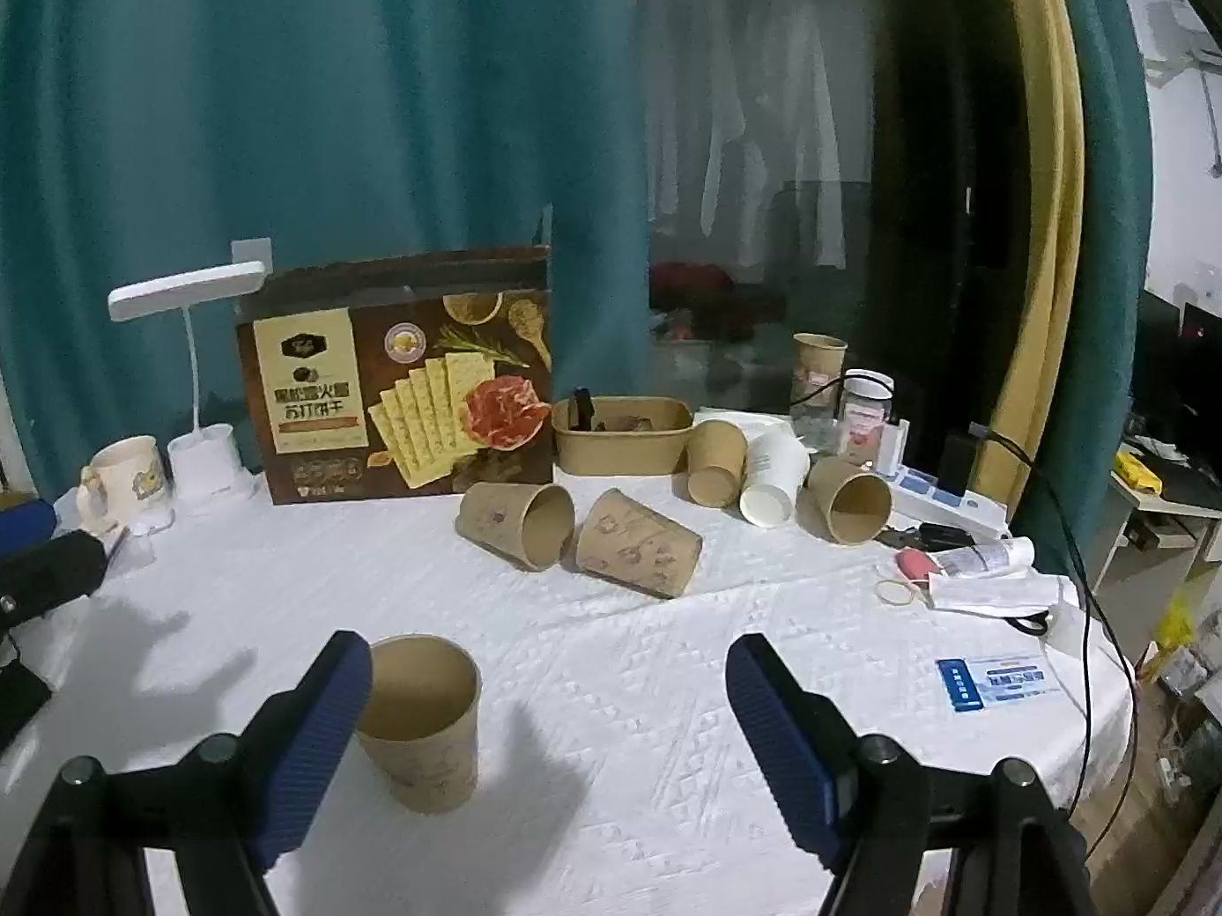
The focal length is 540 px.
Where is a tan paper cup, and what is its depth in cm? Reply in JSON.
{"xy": [422, 710], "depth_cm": 28.7}
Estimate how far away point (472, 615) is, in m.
0.417
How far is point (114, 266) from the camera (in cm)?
50.0
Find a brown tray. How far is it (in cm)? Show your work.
Location: (583, 452)
Edges: (555, 436), (688, 436)
Size in the image = 688 - 555 = 133 px
Physical size: about 15.1 cm
Distance = focal length * physical size / size in the image = 540 * 15.1 / 133 = 61.3 cm
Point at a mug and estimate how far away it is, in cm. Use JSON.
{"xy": [123, 487], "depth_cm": 51.2}
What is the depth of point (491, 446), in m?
0.573
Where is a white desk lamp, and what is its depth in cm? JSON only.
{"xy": [207, 468], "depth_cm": 57.3}
